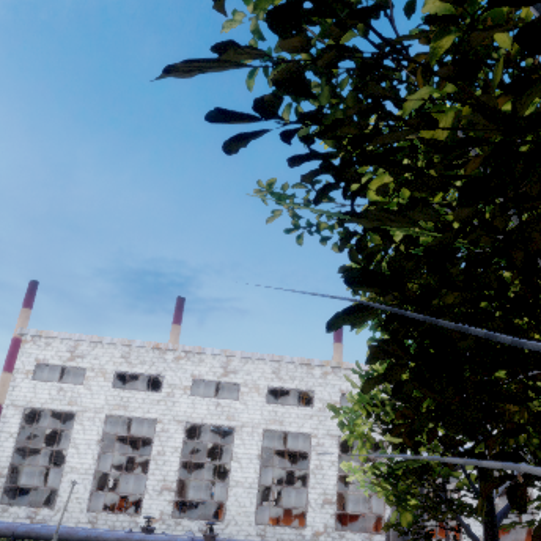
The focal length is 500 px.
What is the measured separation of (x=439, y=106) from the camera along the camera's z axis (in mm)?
2594

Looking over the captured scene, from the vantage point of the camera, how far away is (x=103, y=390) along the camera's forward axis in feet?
95.6

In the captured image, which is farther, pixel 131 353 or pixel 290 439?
pixel 290 439

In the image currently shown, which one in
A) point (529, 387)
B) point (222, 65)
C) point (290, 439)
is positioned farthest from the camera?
point (290, 439)

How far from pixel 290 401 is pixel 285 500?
894 cm

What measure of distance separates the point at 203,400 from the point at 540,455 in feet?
81.9

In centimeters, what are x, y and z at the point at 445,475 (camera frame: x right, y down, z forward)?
(250, 293, 691)

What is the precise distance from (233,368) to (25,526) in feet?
42.6

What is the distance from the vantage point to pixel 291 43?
137 centimetres

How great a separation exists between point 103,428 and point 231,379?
7.70 meters

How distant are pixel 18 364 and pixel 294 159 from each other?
31.4m

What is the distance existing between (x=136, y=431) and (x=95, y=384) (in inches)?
682

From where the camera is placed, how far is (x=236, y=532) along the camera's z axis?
26638 mm

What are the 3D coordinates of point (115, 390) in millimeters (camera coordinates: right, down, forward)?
(-8923, 7063, 29197)

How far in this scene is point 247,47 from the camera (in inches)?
55.1

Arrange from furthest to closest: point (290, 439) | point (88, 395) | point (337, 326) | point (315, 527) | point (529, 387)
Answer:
point (290, 439), point (88, 395), point (315, 527), point (337, 326), point (529, 387)

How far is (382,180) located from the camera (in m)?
3.49

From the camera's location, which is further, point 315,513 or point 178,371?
point 178,371

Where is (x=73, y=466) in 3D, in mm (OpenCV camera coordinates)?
(-10743, 10787, 27388)

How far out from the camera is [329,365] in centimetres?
3050

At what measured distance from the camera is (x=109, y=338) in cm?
3018

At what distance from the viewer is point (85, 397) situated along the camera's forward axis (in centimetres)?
2893

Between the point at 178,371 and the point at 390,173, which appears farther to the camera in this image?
the point at 178,371
